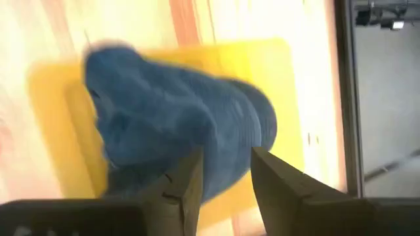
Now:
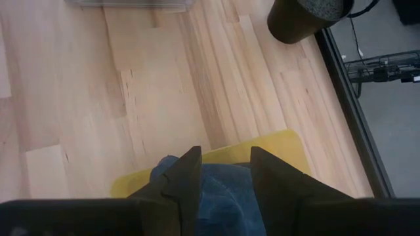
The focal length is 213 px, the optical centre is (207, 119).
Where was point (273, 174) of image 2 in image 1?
on the gripper
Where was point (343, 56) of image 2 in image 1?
out of view
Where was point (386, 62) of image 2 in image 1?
[372, 4]
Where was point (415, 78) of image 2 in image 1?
[394, 25]
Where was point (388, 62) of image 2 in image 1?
[374, 4]
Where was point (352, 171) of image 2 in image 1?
[328, 99]
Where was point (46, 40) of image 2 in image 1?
out of view
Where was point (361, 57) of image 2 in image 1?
out of view
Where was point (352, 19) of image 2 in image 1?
out of view
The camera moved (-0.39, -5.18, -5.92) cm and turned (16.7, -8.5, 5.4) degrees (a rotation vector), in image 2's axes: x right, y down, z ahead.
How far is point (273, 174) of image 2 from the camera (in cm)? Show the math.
Match in image 1: it moves with the camera, so can't triangulate
Depth ~ 7.8 cm
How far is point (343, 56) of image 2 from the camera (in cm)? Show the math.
Match in image 1: out of view, so can't triangulate
Depth ~ 149.2 cm
